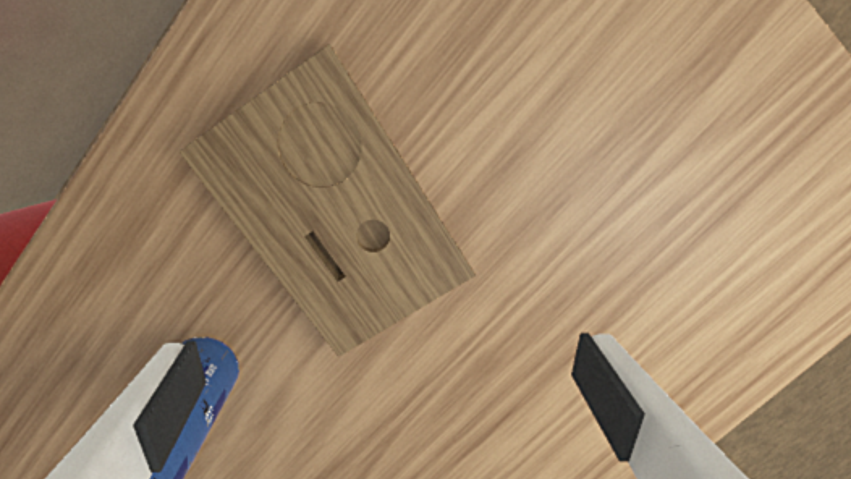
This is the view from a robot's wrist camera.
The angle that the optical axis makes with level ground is 72°.
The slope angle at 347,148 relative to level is 0°.
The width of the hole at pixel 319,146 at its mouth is 5 cm.
